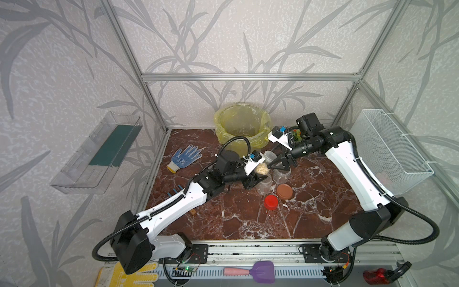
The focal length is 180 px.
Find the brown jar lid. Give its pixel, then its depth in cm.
(284, 192), 92.1 cm
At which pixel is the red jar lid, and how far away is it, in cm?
(271, 202), 88.6 cm
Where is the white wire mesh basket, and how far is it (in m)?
(397, 160), 0.624 m
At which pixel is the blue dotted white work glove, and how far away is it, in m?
(180, 160), 1.059 m
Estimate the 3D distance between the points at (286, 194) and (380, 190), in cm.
52.2
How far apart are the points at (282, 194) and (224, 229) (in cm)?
33.4
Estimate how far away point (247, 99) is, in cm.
110.3
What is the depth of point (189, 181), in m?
0.538
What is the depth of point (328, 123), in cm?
124.4
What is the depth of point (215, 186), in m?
0.551
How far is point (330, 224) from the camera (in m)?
0.833
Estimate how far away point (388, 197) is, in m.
0.417
